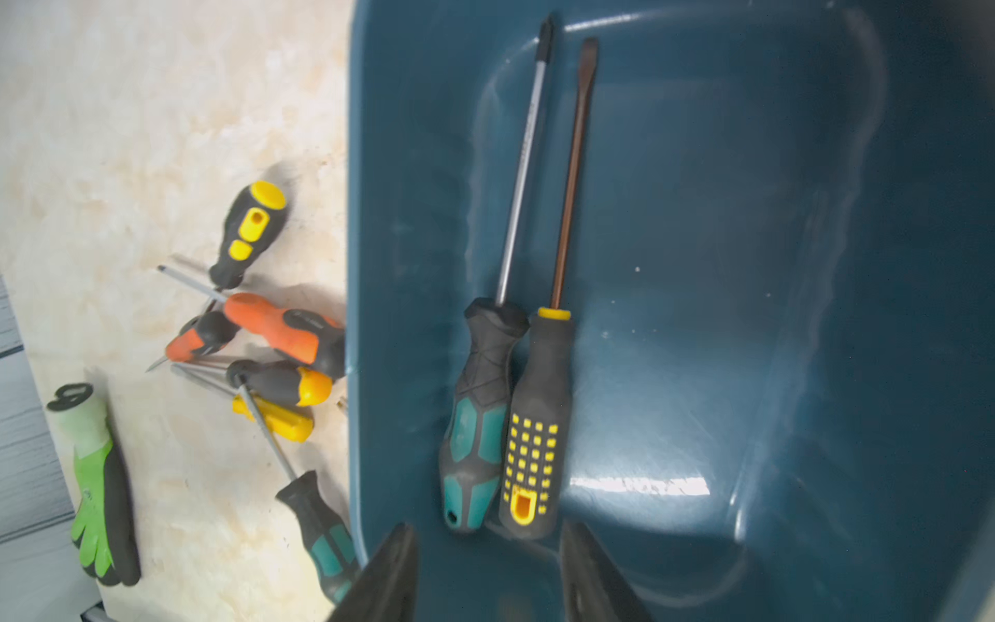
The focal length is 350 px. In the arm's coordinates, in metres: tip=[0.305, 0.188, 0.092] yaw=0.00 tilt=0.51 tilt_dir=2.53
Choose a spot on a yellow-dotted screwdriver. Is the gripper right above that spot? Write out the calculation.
Yellow-dotted screwdriver: pixel (533, 430)
Going straight down, the gripper lands at: (546, 441)
Error right in the picture ≈ -0.005 m
Error up in the picture ≈ 0.004 m
Picture right, in the arm's axes = (cos(yaw), sin(yaw)) = (cos(0.00), sin(0.00)) = (1.000, 0.000)
Picture up, in the arm's axes = (-sin(yaw), cos(yaw)) = (0.000, 1.000)
Move = error right × picture right + error up × picture up = -0.005 × (1.000, 0.000) + 0.004 × (0.000, 1.000) = (-0.005, 0.004) m
New position = tip + move = (0.305, 0.188) + (-0.005, 0.004) = (0.300, 0.192) m
Length of the move = √((-0.005)² + 0.004²) = 0.006 m
Lined up (within 0.02 m)? 0.006 < 0.02, so yes
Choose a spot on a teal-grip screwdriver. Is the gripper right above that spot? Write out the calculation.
Teal-grip screwdriver: pixel (477, 430)
Going straight down, the gripper lands at: (546, 441)
Error right in the picture ≈ -0.029 m
Error up in the picture ≈ 0.000 m
Picture right, in the arm's axes = (cos(yaw), sin(yaw)) = (cos(0.00), sin(0.00)) = (1.000, 0.000)
Picture up, in the arm's axes = (-sin(yaw), cos(yaw)) = (0.000, 1.000)
Move = error right × picture right + error up × picture up = -0.029 × (1.000, 0.000) + 0.000 × (0.000, 1.000) = (-0.029, 0.000) m
New position = tip + move = (0.305, 0.188) + (-0.029, 0.000) = (0.276, 0.188) m
Length of the move = √((-0.029)² + 0.000²) = 0.029 m
Lined up (within 0.02 m)? 0.029 ≥ 0.02, so no
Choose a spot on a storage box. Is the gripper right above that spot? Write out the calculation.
Storage box: pixel (700, 324)
Going straight down, the gripper lands at: (546, 441)
Error right in the picture ≈ 0.052 m
Error up in the picture ≈ 0.045 m
Picture right, in the arm's axes = (cos(yaw), sin(yaw)) = (cos(0.00), sin(0.00)) = (1.000, 0.000)
Picture up, in the arm's axes = (-sin(yaw), cos(yaw)) = (0.000, 1.000)
Move = error right × picture right + error up × picture up = 0.052 × (1.000, 0.000) + 0.045 × (0.000, 1.000) = (0.052, 0.045) m
New position = tip + move = (0.305, 0.188) + (0.052, 0.045) = (0.357, 0.233) m
Length of the move = √(0.052² + 0.045²) = 0.069 m
Lined up (within 0.02 m)? 0.069 ≥ 0.02, so no
